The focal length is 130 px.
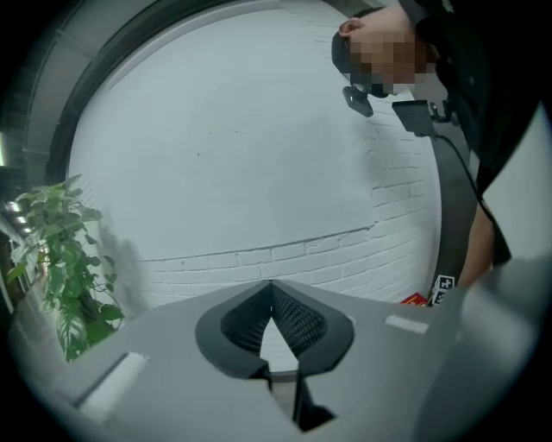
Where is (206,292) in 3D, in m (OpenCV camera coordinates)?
(-0.288, 0.302, 0.463)

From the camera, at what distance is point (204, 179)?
15.82 inches

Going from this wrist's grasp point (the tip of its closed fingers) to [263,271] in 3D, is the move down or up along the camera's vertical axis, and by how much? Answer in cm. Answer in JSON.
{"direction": "down", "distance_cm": 13.0}

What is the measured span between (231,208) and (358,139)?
50.2cm

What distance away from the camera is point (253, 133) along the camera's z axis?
378 mm

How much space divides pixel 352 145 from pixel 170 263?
84.6cm

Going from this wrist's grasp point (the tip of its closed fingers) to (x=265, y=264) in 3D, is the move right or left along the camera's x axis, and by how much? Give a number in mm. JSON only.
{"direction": "left", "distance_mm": 46}

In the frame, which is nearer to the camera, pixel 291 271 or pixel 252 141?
pixel 252 141

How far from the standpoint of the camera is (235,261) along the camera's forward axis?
43.9cm

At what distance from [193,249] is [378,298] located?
2.649 ft

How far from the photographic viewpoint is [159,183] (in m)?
0.409

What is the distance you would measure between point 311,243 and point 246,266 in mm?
241

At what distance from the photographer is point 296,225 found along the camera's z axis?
0.412m

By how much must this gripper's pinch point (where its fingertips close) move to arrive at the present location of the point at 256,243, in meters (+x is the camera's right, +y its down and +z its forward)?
(-0.072, 0.024, 0.313)

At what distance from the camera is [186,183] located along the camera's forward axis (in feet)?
1.329

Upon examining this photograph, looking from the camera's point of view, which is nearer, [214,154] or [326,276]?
[214,154]

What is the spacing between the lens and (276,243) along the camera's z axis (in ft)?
1.384

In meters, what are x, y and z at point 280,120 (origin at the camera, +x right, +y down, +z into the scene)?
(0.015, -0.329, 0.370)

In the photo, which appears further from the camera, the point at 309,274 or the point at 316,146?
the point at 309,274

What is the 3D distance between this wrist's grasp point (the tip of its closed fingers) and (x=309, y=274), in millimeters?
373

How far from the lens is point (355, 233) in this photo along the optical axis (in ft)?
1.359

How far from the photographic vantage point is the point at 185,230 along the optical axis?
427 millimetres

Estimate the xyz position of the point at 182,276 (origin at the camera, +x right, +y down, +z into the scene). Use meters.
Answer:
(-0.398, 0.243, 0.459)

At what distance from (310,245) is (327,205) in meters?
0.145

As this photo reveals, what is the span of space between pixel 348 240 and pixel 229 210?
419 millimetres
